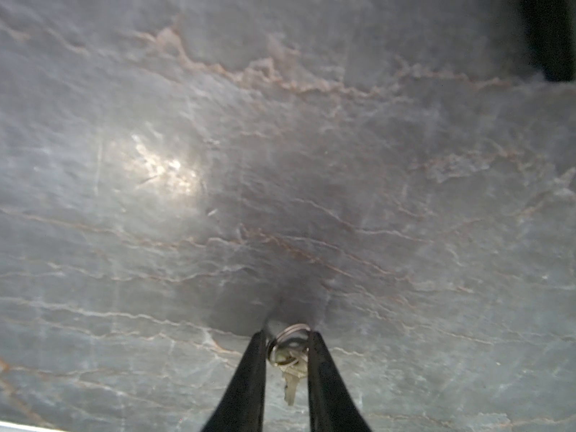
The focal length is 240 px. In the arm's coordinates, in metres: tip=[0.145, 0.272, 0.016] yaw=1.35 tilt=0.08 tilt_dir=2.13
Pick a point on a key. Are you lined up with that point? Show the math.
Key: pixel (290, 377)
Where the gripper would land: (282, 331)
Error right in the picture ≈ 0.004 m
Error up in the picture ≈ -0.028 m
Picture right, in the arm's axes = (cos(yaw), sin(yaw)) = (cos(1.35), sin(1.35)) = (0.219, 0.976)
Picture up, in the arm's axes = (-sin(yaw), cos(yaw)) = (-0.976, 0.219)
Move = error right × picture right + error up × picture up = 0.004 × (0.219, 0.976) + (-0.028) × (-0.976, 0.219) = (0.028, -0.002) m
Goal = tip + move = (0.145, 0.272) + (0.028, -0.002) = (0.173, 0.270) m
Distance to move = √(0.028² + (-0.002)²) = 0.028 m
Lined up (within 0.02 m)? 0.028 ≥ 0.02, so no
